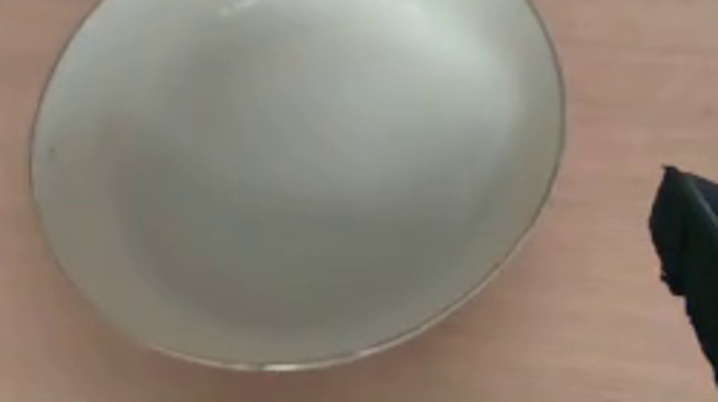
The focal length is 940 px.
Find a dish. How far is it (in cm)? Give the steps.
Pixel: (297, 136)
Edges: (33, 139), (564, 139)
Apparent size = 564 - 33 = 531 px
Real size ≈ 14.3 cm
Distance from the camera = focal length · real size / apparent size = 940 · 14.3 / 531 = 25.3 cm
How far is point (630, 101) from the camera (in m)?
0.258
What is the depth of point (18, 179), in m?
0.288
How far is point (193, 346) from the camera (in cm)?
23.5
